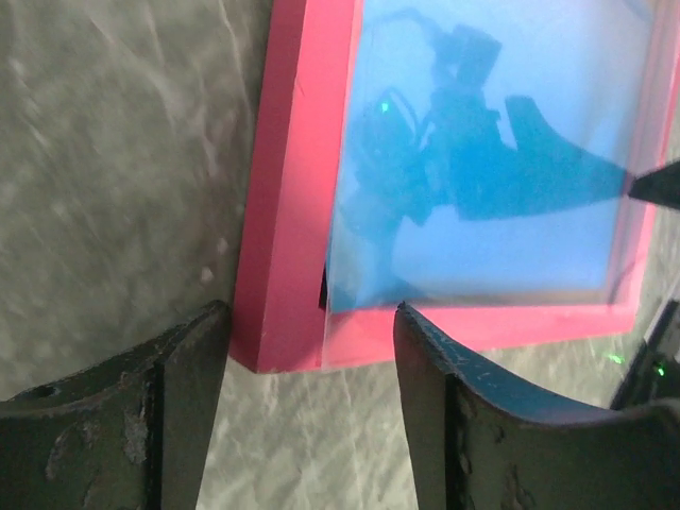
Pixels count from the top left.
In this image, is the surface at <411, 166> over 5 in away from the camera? Yes.
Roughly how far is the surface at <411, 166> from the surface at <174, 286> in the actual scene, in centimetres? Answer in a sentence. distance from the surface at <411, 166> to the surface at <174, 286> is roughly 11.1 cm
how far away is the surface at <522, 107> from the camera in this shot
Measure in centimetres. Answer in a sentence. The surface at <522, 107> is at a depth of 24.8 cm.
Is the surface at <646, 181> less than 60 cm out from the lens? Yes.
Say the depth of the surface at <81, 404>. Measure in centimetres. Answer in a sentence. The surface at <81, 404> appears at a camera distance of 6.6 cm.
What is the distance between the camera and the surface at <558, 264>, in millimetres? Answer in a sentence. From the viewpoint of this photo, the surface at <558, 264> is 295 mm away.
